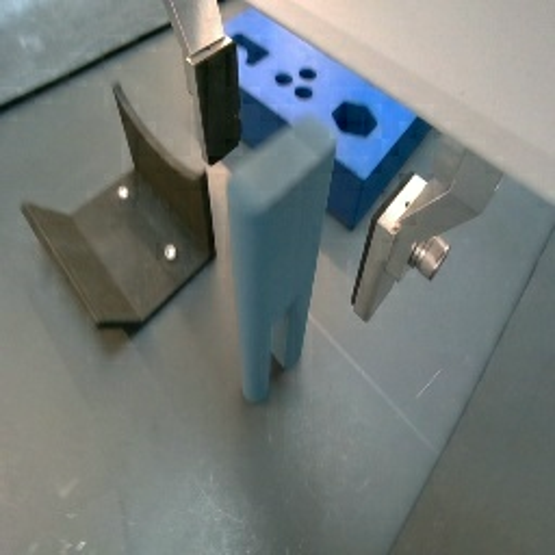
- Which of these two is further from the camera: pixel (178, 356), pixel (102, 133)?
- Pixel (102, 133)
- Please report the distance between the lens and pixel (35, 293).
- 280 millimetres
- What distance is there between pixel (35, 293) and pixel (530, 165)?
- 328 millimetres
